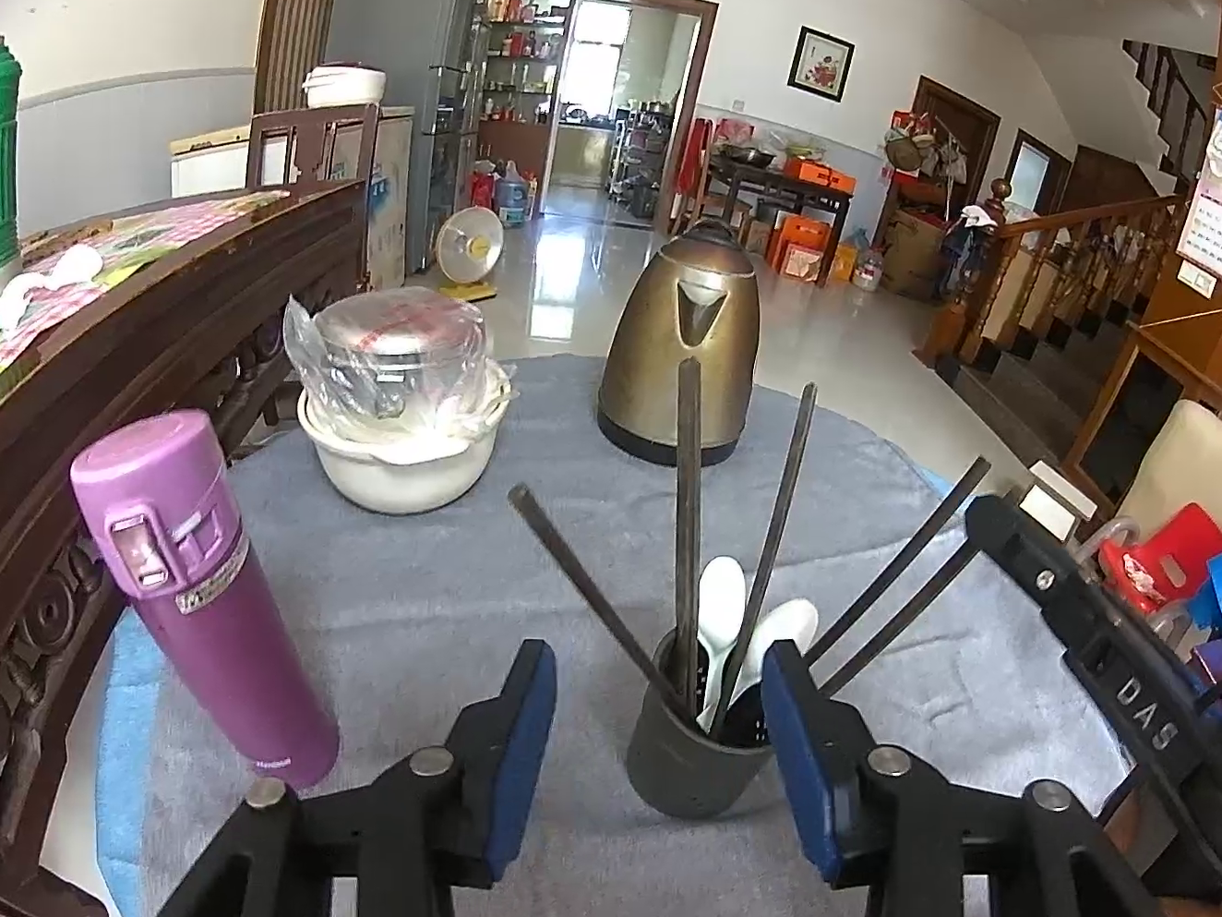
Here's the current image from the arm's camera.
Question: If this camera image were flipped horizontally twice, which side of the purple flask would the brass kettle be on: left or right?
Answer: right

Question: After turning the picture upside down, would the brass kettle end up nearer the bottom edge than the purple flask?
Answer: yes

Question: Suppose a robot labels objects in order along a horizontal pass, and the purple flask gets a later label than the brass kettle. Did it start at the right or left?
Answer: right

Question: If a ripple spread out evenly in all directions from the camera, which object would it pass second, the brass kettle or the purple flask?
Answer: the brass kettle

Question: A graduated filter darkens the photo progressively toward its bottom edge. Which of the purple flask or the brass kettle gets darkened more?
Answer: the purple flask

